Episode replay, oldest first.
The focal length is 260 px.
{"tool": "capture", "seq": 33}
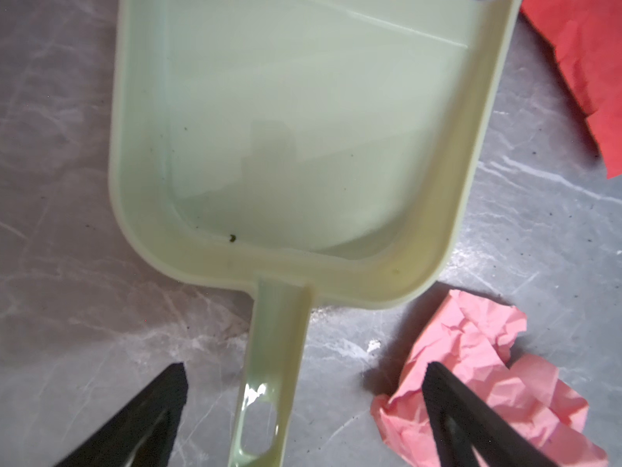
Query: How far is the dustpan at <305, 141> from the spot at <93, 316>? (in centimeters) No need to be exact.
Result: 12 centimeters.
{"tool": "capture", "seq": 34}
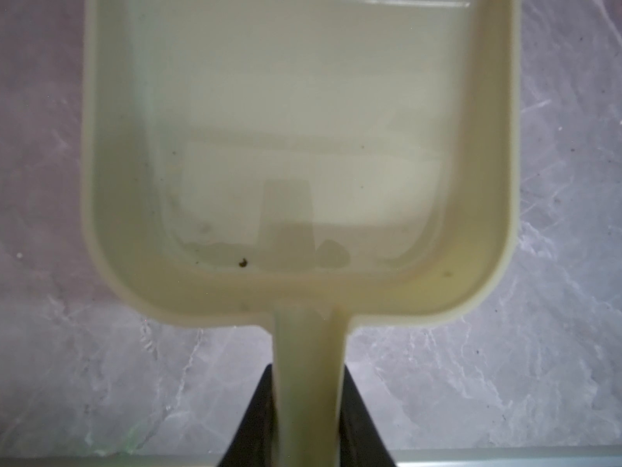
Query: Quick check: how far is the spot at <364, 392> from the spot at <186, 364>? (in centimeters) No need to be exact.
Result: 11 centimeters.
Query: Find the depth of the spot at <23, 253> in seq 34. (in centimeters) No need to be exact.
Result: 12 centimeters.
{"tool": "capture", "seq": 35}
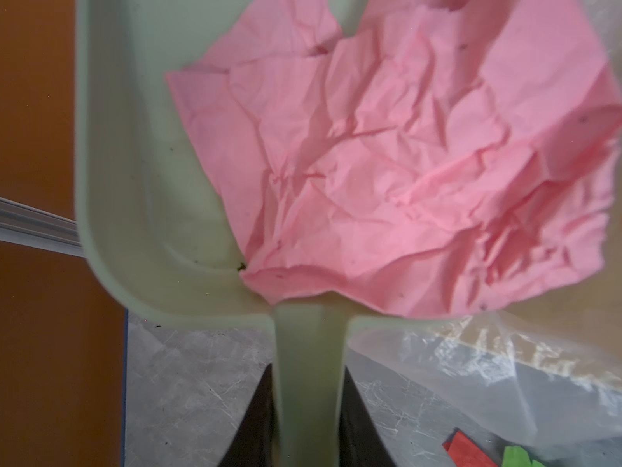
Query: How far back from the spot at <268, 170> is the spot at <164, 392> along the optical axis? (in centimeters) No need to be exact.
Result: 36 centimeters.
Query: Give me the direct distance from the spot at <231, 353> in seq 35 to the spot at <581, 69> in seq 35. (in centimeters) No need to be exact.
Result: 46 centimeters.
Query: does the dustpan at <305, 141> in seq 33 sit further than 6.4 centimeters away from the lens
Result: Yep.
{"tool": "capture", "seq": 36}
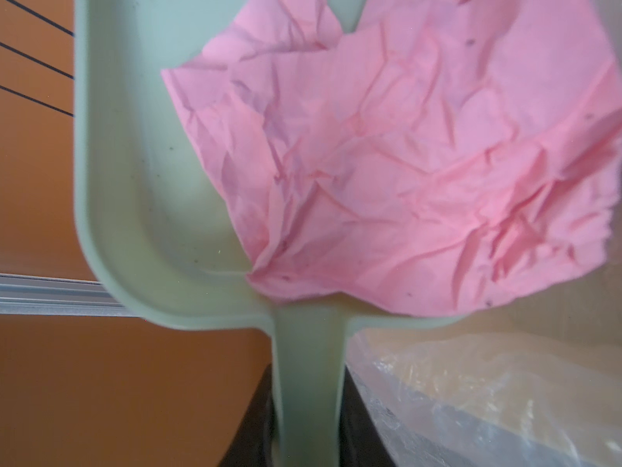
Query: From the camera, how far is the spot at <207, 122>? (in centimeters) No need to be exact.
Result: 8 centimeters.
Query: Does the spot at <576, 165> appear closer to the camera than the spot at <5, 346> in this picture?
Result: Yep.
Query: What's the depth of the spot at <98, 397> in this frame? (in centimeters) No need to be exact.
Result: 43 centimeters.
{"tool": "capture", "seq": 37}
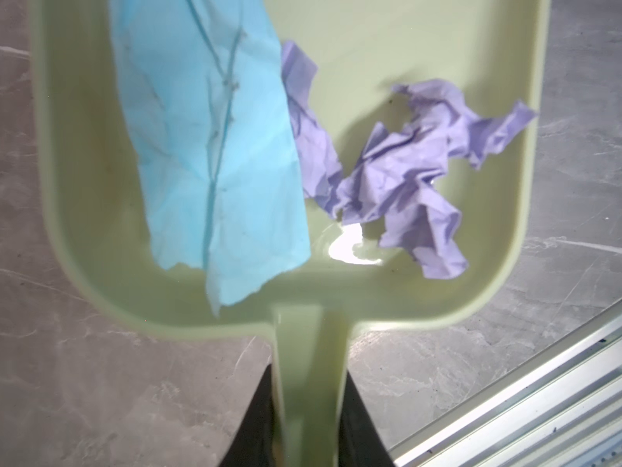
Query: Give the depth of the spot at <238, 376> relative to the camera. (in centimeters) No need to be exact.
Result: 27 centimeters.
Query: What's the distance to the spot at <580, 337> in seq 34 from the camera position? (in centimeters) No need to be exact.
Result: 17 centimeters.
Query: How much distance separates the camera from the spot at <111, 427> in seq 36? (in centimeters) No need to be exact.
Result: 42 centimeters.
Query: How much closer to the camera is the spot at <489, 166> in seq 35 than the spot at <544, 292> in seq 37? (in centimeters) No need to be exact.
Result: 18 centimeters.
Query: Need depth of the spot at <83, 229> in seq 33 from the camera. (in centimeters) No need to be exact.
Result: 10 centimeters.
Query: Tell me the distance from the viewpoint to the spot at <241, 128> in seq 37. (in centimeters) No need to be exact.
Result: 7 centimeters.
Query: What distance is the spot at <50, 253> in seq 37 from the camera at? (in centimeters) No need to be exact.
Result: 27 centimeters.
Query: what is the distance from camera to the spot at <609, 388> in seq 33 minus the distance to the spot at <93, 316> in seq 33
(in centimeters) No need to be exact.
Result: 5 centimeters.
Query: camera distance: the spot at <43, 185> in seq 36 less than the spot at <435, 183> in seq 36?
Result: Nope.
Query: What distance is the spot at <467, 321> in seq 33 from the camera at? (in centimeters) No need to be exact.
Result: 13 centimeters.
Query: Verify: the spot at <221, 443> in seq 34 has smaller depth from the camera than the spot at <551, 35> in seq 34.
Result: Nope.
